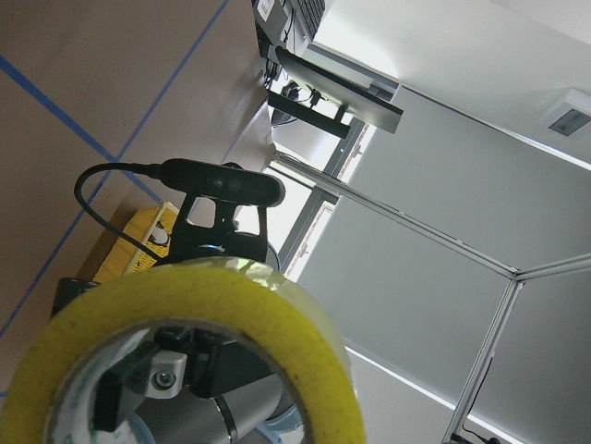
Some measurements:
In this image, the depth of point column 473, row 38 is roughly 91 inches.
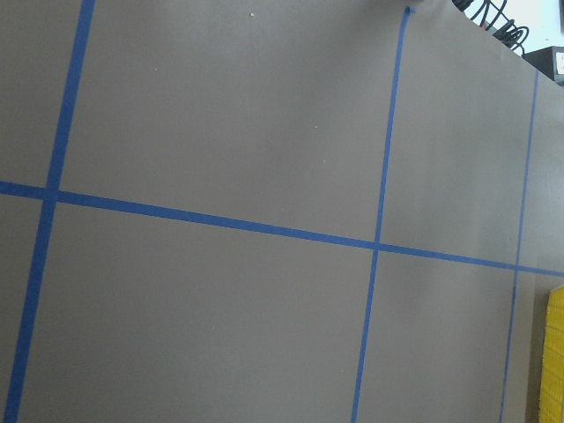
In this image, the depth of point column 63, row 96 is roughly 14 inches.
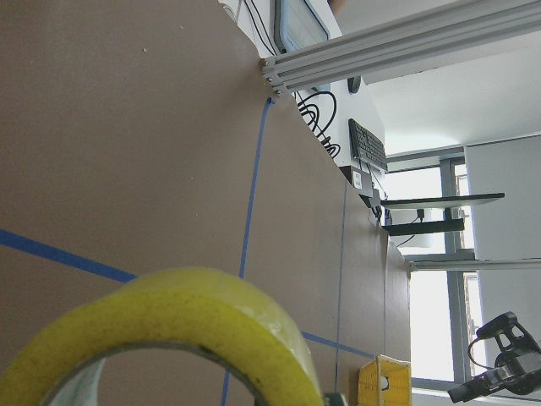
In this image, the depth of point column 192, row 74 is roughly 19 inches.
